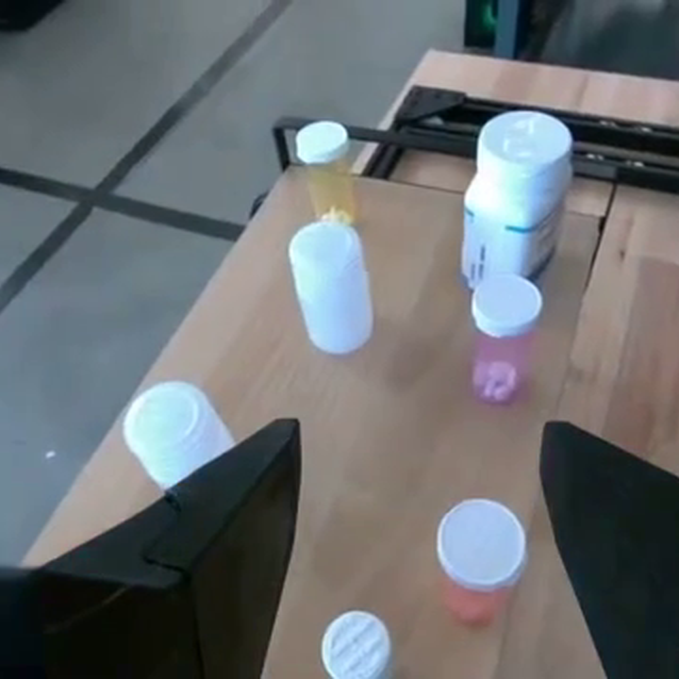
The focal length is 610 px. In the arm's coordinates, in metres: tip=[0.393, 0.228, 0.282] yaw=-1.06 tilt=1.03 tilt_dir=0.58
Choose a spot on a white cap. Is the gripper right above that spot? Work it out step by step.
White cap: at (481, 563)
Going straight down, the gripper lands at: (448, 642)
Gap right in the picture: about 0.012 m
Gap up in the picture: about 0.008 m
Picture right, in the arm's axes = (cos(yaw), sin(yaw)) = (cos(-1.06), sin(-1.06)) = (0.489, -0.872)
Picture up, in the arm's axes = (-sin(yaw), cos(yaw)) = (0.872, 0.489)
Move = gap right * picture right + gap up * picture up = 0.012 * (0.489, -0.872) + 0.008 * (0.872, 0.489) = (0.013, -0.007) m
Target = tip + move = (0.393, 0.228) + (0.013, -0.007) = (0.406, 0.221) m
Length of the move = sqrt(0.013^2 + (-0.007)^2) = 0.015 m
Lined up (within 0.02 m)? 0.015 < 0.02, so yes
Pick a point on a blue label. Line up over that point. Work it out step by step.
Blue label: at (508, 249)
Going straight down, the gripper lands at: (448, 642)
Gap right in the picture: about 0.039 m
Gap up in the picture: about 0.156 m
Picture right, in the arm's axes = (cos(yaw), sin(yaw)) = (cos(-1.06), sin(-1.06)) = (0.489, -0.872)
Picture up, in the arm's axes = (-sin(yaw), cos(yaw)) = (0.872, 0.489)
Move = gap right * picture right + gap up * picture up = 0.039 * (0.489, -0.872) + 0.156 * (0.872, 0.489) = (0.155, 0.042) m
Target = tip + move = (0.393, 0.228) + (0.155, 0.042) = (0.548, 0.270) m
Length of the move = sqrt(0.155^2 + 0.042^2) = 0.161 m
Already lined up (within 0.02 m)? 0.161 >= 0.02, so no
